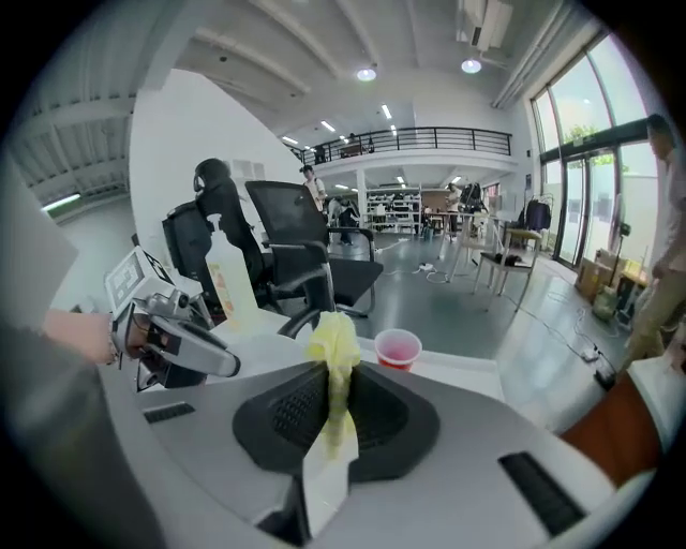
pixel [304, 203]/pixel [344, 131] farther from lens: pixel [344, 131]
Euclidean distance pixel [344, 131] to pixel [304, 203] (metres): 5.96
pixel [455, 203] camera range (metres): 3.55
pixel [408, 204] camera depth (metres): 4.83
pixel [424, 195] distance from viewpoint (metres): 5.32
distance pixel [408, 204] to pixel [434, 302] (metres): 4.65
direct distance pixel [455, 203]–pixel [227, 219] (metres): 4.87
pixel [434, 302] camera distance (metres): 1.31
